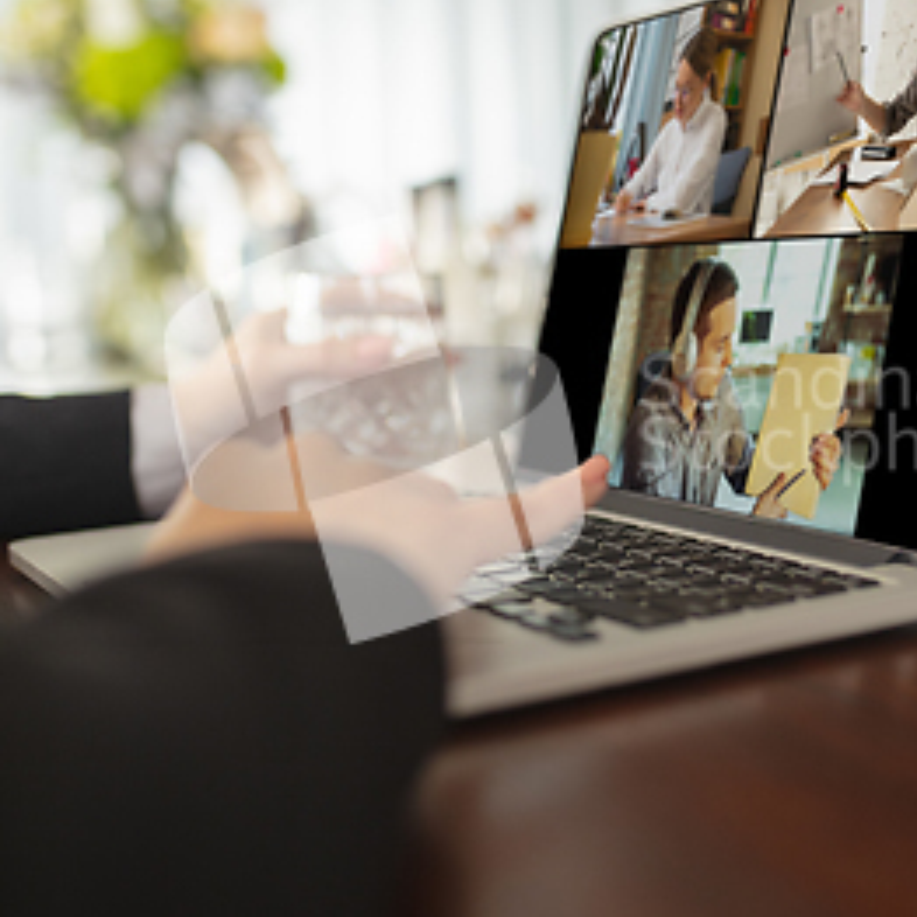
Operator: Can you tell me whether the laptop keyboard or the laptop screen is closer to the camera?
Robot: The laptop keyboard.
